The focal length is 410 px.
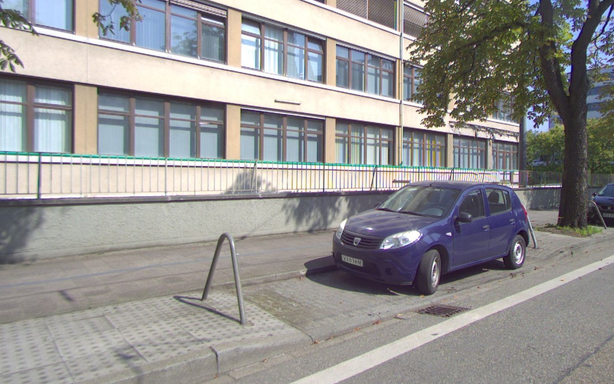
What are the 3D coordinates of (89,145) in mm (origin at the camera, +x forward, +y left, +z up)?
(15601, 7869, 1645)

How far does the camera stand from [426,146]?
27949mm

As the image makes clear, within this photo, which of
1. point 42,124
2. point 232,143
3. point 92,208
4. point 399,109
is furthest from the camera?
point 399,109

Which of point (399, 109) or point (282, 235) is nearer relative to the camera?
point (282, 235)

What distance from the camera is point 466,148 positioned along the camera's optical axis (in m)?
31.7

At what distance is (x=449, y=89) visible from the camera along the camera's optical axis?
1320 cm

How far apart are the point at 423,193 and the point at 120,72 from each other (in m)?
13.7

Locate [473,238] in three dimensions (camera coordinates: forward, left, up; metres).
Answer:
(6.20, -2.57, -0.69)

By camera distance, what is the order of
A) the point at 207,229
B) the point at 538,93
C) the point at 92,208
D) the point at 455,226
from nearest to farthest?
1. the point at 455,226
2. the point at 92,208
3. the point at 207,229
4. the point at 538,93

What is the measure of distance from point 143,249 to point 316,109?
1528 centimetres

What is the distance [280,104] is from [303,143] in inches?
102

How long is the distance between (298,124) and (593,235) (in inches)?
581

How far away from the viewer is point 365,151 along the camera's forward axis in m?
24.4

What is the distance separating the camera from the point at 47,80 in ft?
48.8

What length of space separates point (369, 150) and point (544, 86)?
42.3 feet

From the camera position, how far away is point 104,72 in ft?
51.5

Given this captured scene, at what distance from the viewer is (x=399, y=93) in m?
25.9

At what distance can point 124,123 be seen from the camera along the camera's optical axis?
1670 centimetres

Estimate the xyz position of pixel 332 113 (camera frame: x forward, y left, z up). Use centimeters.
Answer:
(2243, -143, 414)

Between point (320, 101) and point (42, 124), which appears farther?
point (320, 101)

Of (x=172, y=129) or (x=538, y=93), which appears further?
(x=172, y=129)

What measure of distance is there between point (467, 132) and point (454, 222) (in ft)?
89.0

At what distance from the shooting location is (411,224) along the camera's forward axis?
18.7 feet
